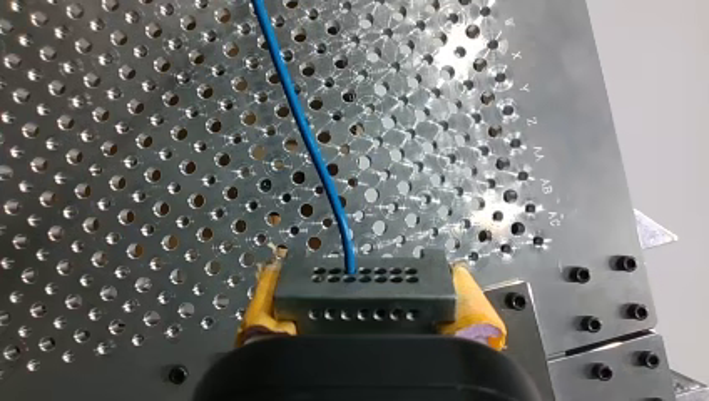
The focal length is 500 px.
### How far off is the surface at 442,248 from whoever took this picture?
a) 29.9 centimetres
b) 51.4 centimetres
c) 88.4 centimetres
a) 29.9 centimetres

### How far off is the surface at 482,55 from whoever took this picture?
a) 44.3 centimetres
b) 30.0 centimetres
b) 30.0 centimetres

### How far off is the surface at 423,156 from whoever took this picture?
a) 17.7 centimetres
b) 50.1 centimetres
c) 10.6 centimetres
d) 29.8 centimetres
d) 29.8 centimetres

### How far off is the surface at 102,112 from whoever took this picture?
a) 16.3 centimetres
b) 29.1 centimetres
b) 29.1 centimetres

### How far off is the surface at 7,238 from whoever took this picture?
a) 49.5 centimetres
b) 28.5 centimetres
b) 28.5 centimetres

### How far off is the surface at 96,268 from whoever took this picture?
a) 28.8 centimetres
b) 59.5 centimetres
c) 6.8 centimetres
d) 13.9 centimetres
a) 28.8 centimetres

